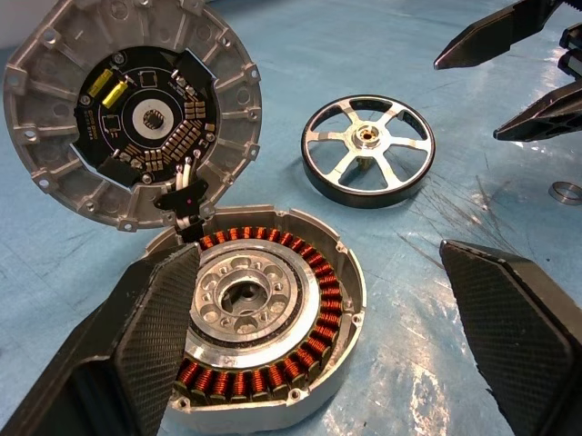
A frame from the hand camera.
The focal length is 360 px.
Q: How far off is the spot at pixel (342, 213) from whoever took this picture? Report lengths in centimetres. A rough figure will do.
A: Approximately 22 cm.
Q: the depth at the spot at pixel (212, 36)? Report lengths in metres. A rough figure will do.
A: Looks like 0.14 m.
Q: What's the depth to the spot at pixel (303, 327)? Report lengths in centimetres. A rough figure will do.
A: Close to 13 cm.
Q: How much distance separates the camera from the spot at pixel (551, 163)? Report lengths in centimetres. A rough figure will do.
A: That's 25 cm.
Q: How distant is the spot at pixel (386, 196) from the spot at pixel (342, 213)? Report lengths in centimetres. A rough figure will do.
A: ~3 cm
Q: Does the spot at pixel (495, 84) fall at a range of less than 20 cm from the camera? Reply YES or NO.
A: NO
